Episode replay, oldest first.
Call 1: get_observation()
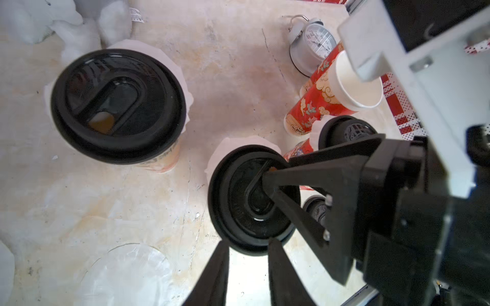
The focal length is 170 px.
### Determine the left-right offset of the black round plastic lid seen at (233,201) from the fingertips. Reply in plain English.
Close to 0.4 inches left.

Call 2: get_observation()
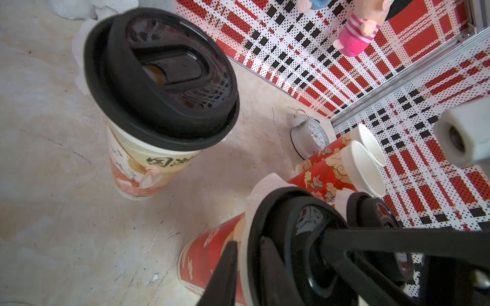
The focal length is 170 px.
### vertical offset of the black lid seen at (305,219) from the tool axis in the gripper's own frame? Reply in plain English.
You need 0.4 inches up.

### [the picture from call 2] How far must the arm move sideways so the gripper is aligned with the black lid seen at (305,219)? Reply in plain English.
That's 1.3 inches right.

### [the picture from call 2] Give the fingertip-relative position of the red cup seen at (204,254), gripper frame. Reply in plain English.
To get to the red cup seen at (204,254): 1.5 inches left, 2.2 inches down and 1.4 inches forward.

